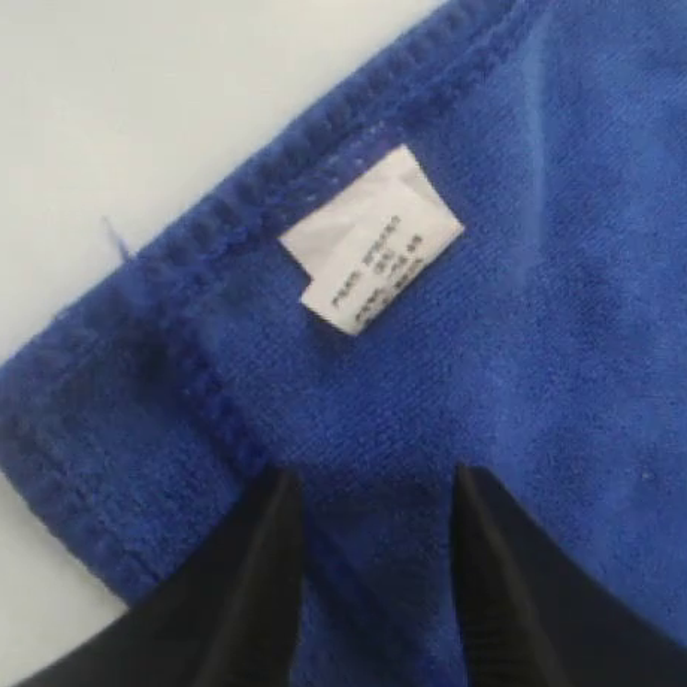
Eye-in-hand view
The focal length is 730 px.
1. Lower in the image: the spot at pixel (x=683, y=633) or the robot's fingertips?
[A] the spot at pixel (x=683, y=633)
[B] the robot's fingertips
[A] the spot at pixel (x=683, y=633)
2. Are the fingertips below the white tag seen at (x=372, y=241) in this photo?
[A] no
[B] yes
[B] yes
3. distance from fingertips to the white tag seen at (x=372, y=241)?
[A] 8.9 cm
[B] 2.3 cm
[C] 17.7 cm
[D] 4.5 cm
[D] 4.5 cm
